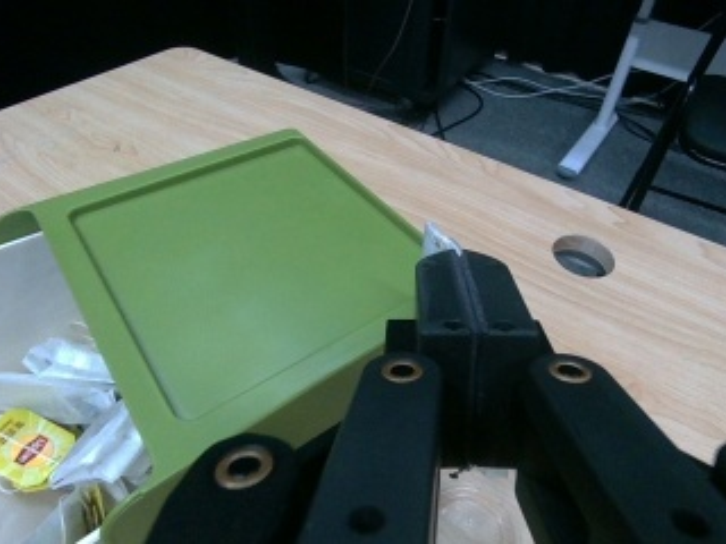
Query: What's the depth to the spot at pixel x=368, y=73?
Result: I'd say 1.560 metres.
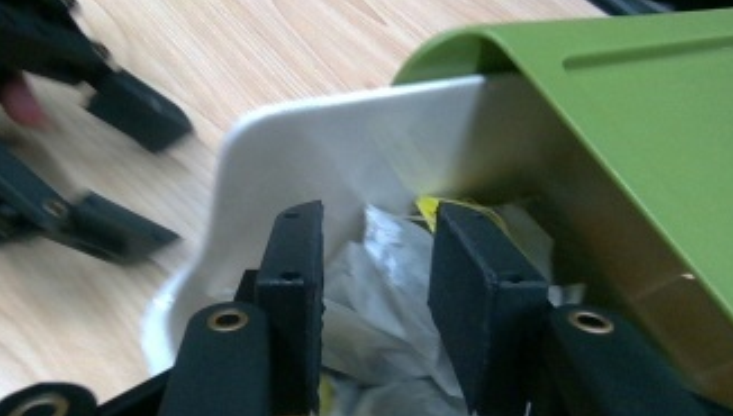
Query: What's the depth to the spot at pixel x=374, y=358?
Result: I'd say 0.136 metres.
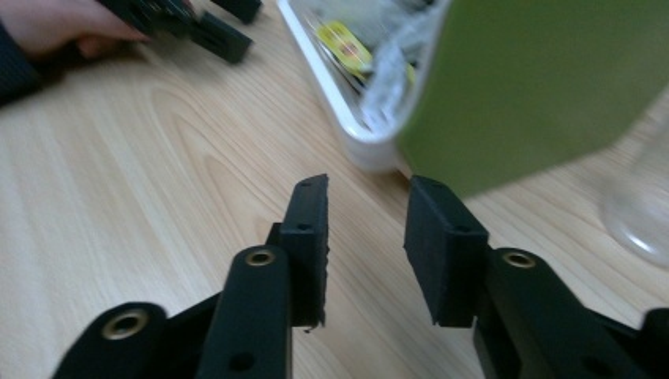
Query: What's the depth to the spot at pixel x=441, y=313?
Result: I'd say 0.079 metres.
